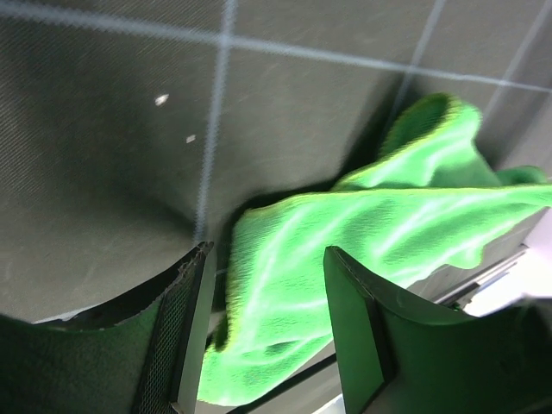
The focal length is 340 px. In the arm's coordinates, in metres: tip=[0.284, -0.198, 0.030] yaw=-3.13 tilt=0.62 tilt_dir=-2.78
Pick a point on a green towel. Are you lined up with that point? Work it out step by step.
Green towel: at (420, 210)
Where the gripper would land if lowered vertically: (258, 238)
Offset right in the picture ~ 0.101 m
Offset up in the picture ~ -0.017 m, after correcting for the viewing angle (in raw pixels, the point is above the landing spot)
Picture right, in the arm's axes = (cos(yaw), sin(yaw)) = (cos(-3.13), sin(-3.13)) = (-1.000, -0.012)
Picture up, in the arm's axes = (-sin(yaw), cos(yaw)) = (0.012, -1.000)
Move = offset right * picture right + offset up * picture up = 0.101 * (-1.000, -0.012) + (-0.017) * (0.012, -1.000) = (-0.101, 0.016) m
Target = tip + move = (0.284, -0.198) + (-0.101, 0.016) = (0.183, -0.182) m
Distance to move = sqrt((-0.101)**2 + 0.016**2) = 0.102 m
Lined up (within 0.02 m)? 0.102 >= 0.02, so no
